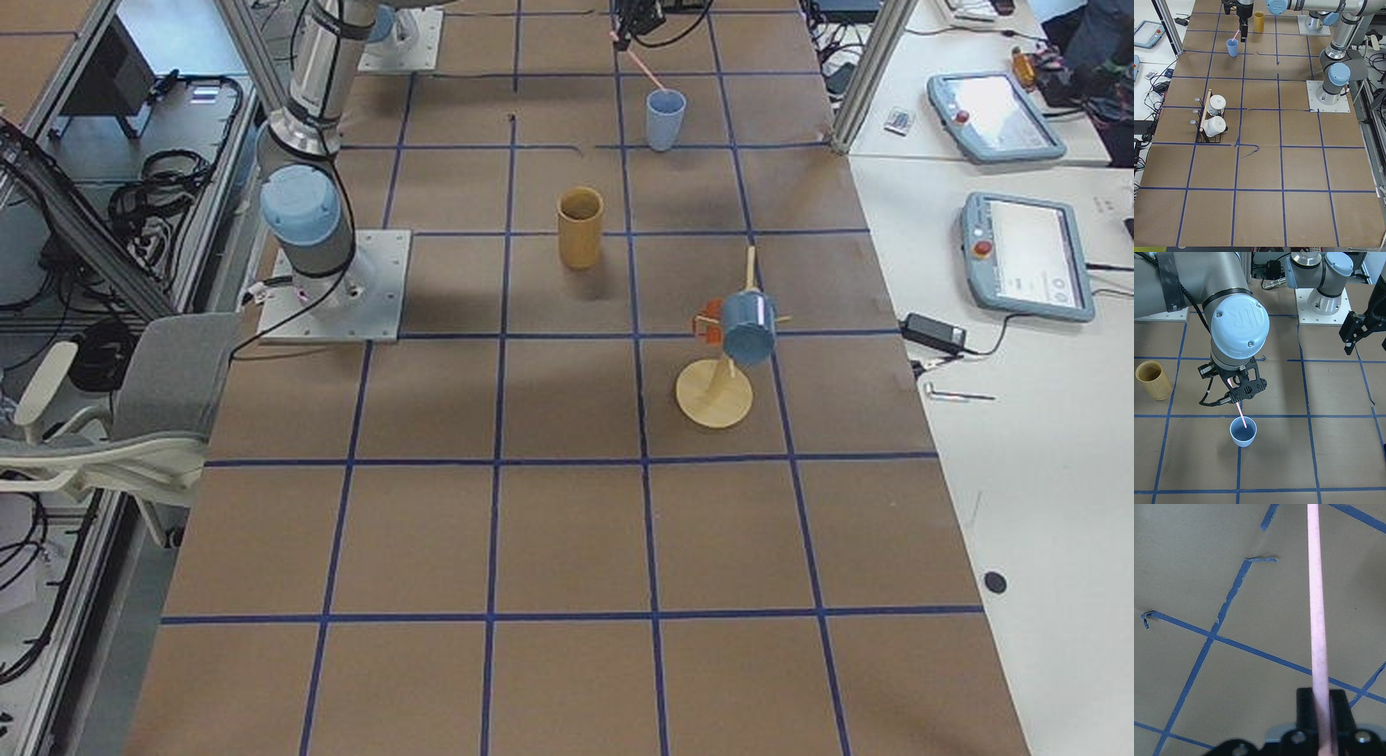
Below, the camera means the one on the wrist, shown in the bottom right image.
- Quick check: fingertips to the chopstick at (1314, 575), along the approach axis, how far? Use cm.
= 3.0
